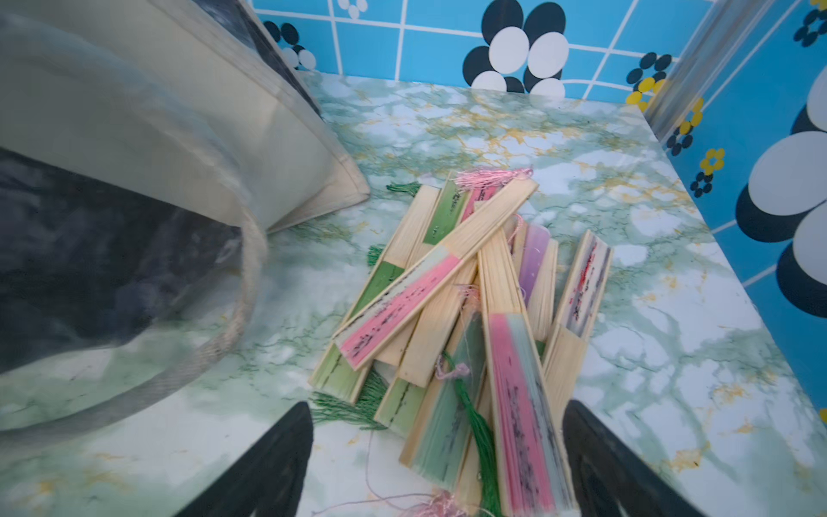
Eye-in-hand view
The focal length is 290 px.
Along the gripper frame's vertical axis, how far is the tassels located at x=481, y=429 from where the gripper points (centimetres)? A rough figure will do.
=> Down: 8 centimeters
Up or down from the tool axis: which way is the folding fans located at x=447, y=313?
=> Down
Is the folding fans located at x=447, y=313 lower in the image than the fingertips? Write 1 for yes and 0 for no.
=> 0
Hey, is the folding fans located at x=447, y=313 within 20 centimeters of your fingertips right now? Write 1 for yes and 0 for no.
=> 1
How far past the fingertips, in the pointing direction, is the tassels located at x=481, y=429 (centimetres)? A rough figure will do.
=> 5 centimeters
